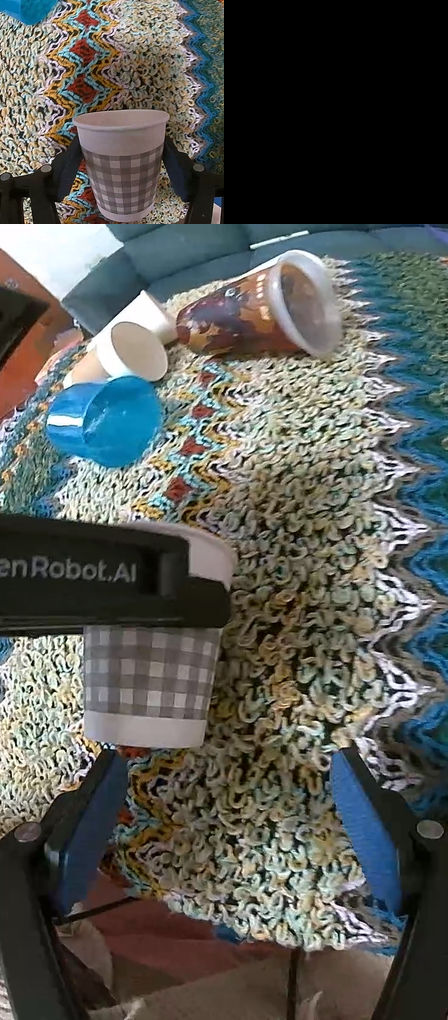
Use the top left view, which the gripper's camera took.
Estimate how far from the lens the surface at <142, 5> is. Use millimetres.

147

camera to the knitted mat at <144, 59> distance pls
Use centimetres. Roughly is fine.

15

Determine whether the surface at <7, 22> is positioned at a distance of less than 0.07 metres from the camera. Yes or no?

No.

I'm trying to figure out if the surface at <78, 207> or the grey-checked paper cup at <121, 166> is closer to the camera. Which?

grey-checked paper cup at <121, 166>

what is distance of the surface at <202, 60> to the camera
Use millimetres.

166

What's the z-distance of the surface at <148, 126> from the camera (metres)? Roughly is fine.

0.08

